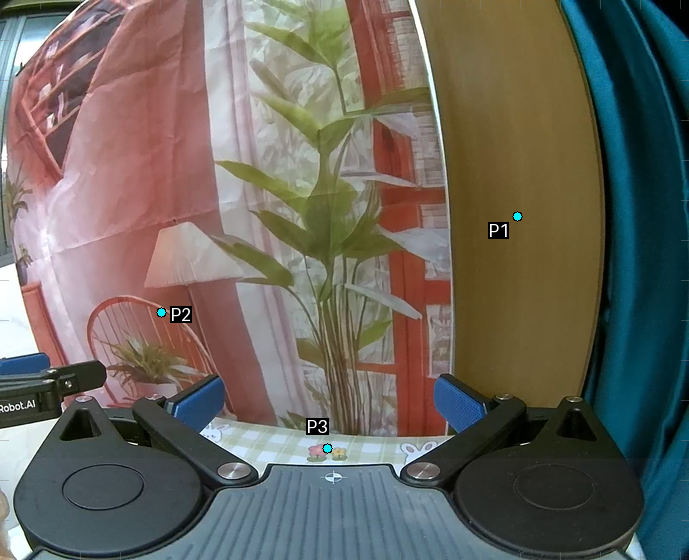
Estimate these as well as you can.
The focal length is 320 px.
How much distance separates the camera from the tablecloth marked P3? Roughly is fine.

61 centimetres

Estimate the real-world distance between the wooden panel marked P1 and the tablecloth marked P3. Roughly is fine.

57 centimetres

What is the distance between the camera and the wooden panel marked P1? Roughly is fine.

47 centimetres

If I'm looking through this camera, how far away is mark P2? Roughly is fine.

65 centimetres

